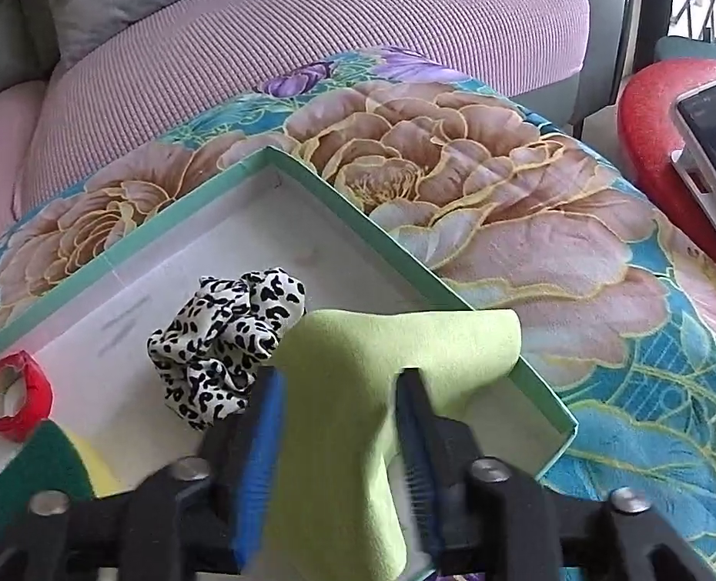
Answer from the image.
| depth at pixel column 680, row 515 | 13.9 cm |
| the lime-green cloth located at column 364, row 406 camera range | 12.6 cm |
| sensor-to-pixel column 188, row 382 distance | 20.0 cm |
| the leopard-print scrunchie located at column 225, row 329 z-depth | 19.7 cm |
| range to pixel column 348, row 305 | 23.2 cm |
| lens-to-pixel column 394, row 134 distance | 29.9 cm |
| camera depth of pixel column 75, row 353 | 24.7 cm |
